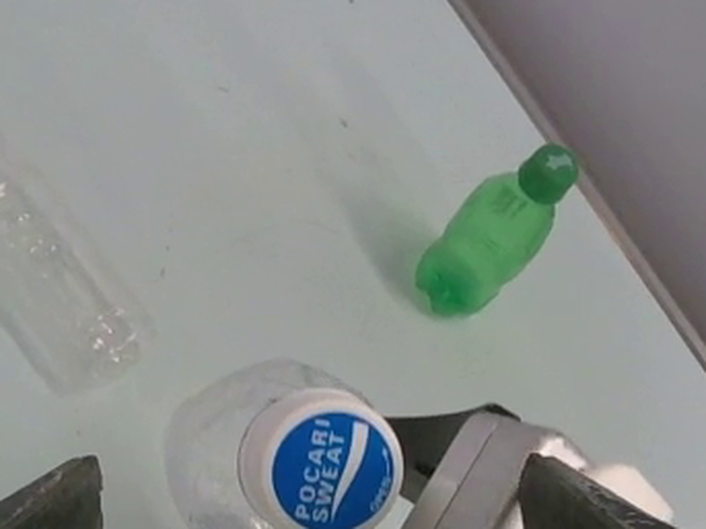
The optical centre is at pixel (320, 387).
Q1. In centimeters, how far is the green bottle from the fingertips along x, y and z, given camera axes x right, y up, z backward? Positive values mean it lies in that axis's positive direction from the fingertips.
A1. 11.8, 11.8, -37.2

